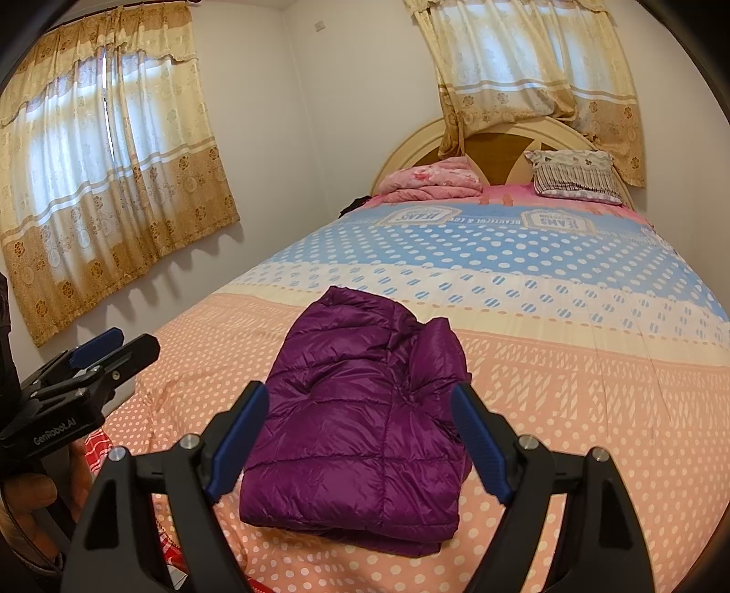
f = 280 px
1. Please verify whether the lens is less than 0.83 metres from the surface at (x=349, y=97).
[A] Yes [B] No
B
2. From where the camera is, is the surface at (x=334, y=82) the more distant one compared to the surface at (x=225, y=481)?
[A] Yes [B] No
A
3. Find the depth of the surface at (x=155, y=401).
[A] 0.61 metres [B] 0.43 metres
B
